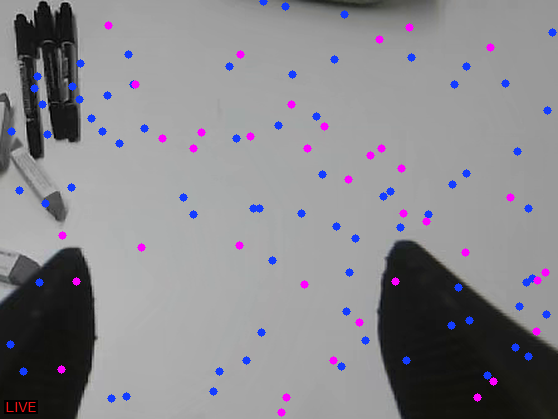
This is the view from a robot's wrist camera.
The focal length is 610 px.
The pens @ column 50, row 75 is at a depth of 17 inches.
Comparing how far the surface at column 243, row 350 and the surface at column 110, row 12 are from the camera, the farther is the surface at column 110, row 12.
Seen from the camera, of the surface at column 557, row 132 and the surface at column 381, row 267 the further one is the surface at column 557, row 132.
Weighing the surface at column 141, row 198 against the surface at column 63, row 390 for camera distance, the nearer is the surface at column 63, row 390.
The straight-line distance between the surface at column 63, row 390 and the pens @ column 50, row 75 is 15 inches.
